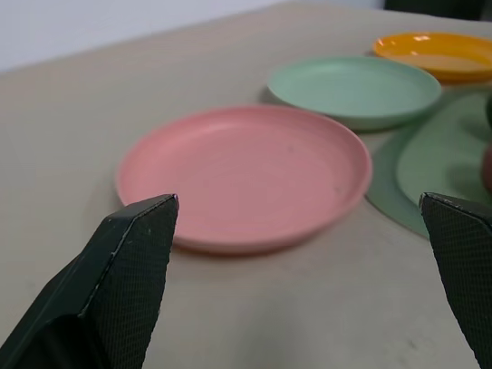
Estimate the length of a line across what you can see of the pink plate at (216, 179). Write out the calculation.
True span ≈ 17.7 cm
Edge pixels: (117, 179), (370, 179)
Span in the image = 370 − 117 = 253 px
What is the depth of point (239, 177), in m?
0.281
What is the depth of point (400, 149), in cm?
30.8
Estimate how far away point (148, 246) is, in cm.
8.1
